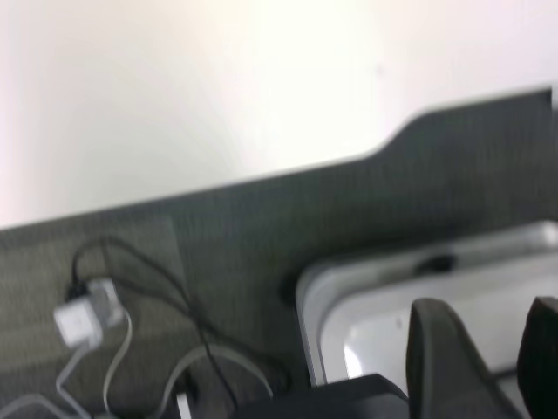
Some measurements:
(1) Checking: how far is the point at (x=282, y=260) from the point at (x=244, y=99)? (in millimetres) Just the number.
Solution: 1074
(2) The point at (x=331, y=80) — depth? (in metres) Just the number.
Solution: 0.433
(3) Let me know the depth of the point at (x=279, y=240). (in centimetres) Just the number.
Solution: 147.1
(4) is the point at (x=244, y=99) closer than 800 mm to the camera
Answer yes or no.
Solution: Yes.
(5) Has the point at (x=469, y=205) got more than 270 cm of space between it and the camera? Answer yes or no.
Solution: No.
